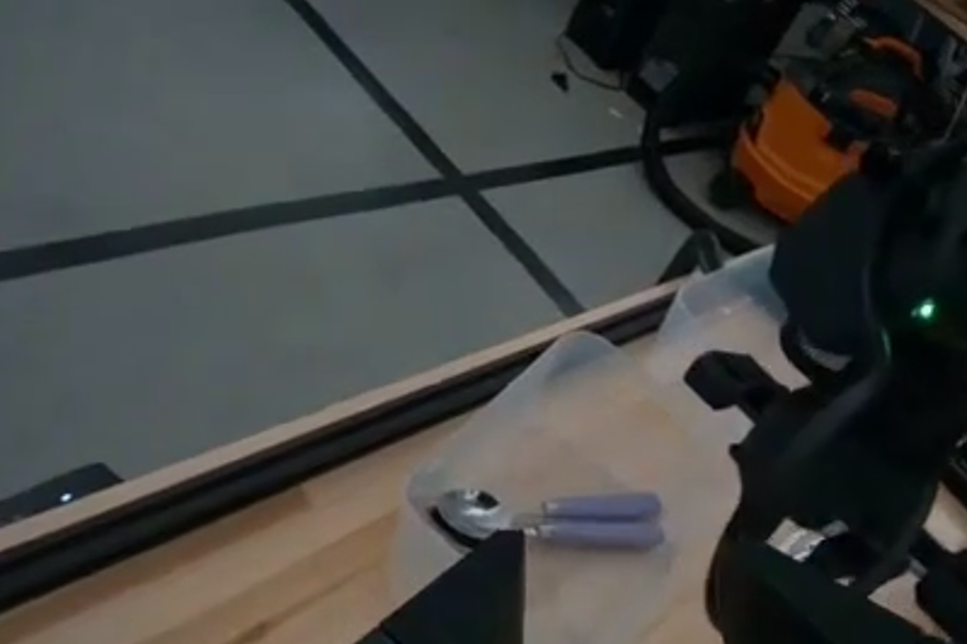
Query: How far should you strafe to line up with the spoon at <546, 512> in centimetres? Return JSON. Count right as positive.
Result: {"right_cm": -2.1}
Query: How far is it, along the gripper's heading, from the fingertips to the spoon at <546, 512> in centimetres? Return JSON.
Result: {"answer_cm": 34.5}
